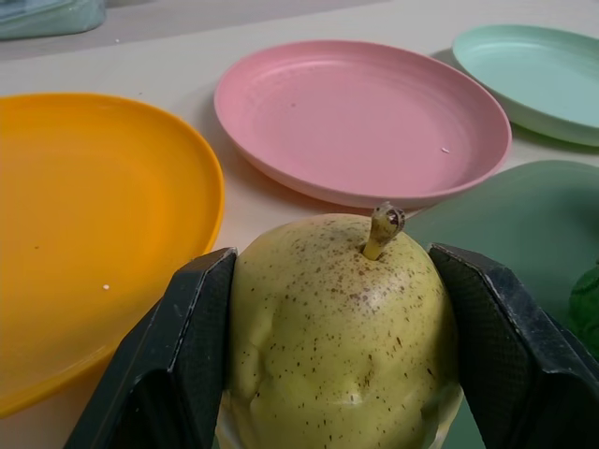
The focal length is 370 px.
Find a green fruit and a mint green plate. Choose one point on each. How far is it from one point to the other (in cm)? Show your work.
Green fruit: at (343, 360), depth ≈ 6.9 cm
Mint green plate: at (544, 55), depth ≈ 36.9 cm
Difference in the image plane ≈ 31.1 cm
Depth difference = 36.9 - 6.9 = 30.0 cm
Total distance = √(difference in the image plane² + depth difference²) = √(31.1² + 30.0²) = 43.2 cm
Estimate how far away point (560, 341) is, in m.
0.06
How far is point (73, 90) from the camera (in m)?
0.28
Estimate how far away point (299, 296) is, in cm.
7.5
